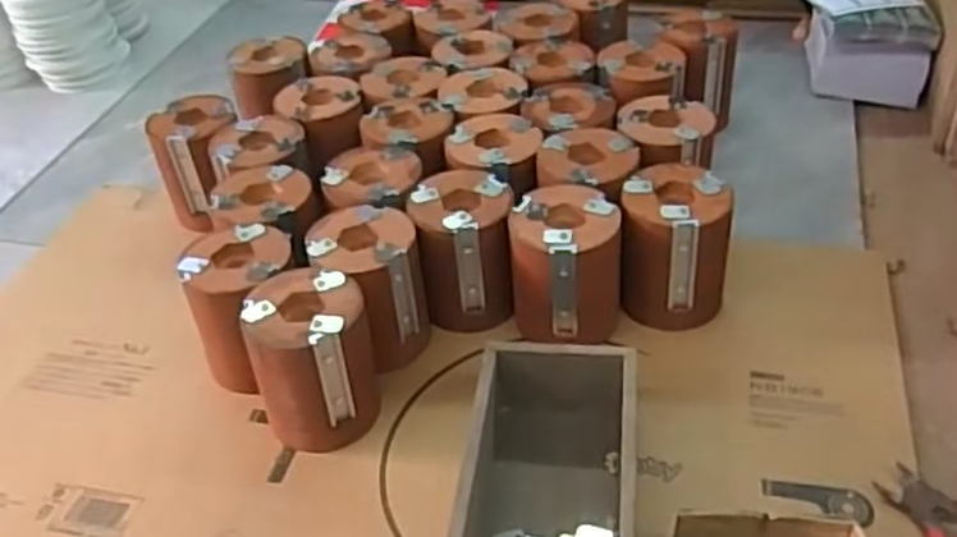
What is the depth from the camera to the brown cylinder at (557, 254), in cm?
66.4
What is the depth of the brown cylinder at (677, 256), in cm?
67.4
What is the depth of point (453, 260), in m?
0.655
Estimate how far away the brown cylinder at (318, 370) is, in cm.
60.9
